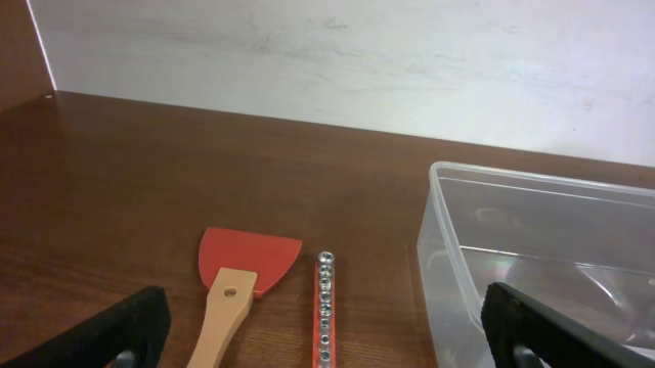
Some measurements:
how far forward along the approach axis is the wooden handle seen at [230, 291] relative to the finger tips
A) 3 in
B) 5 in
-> B)
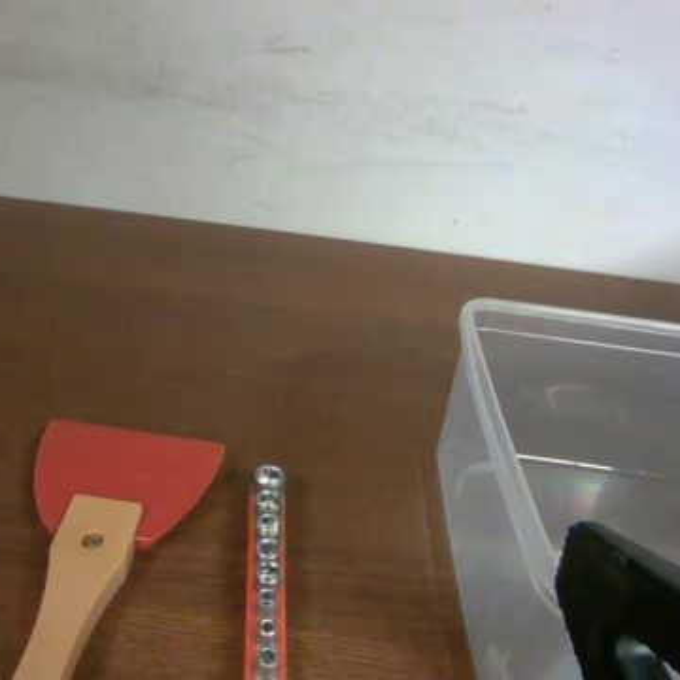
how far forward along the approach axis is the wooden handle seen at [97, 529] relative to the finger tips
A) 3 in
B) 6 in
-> B)
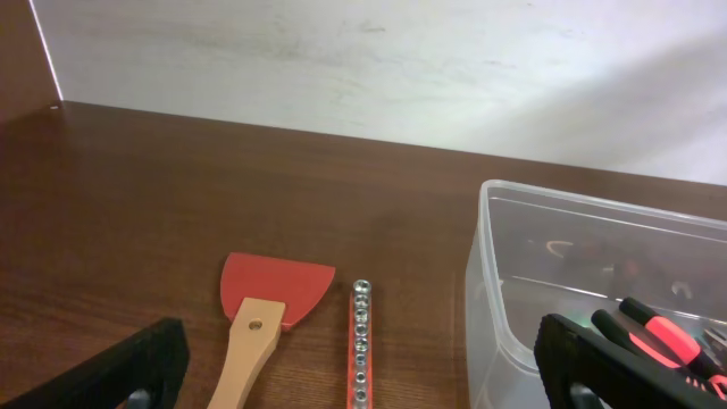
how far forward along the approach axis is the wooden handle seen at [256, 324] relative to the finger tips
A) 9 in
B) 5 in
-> B)
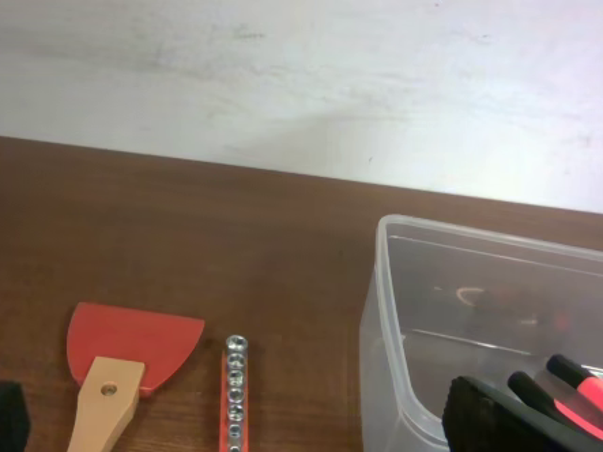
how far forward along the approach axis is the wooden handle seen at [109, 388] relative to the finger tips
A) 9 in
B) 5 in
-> B)
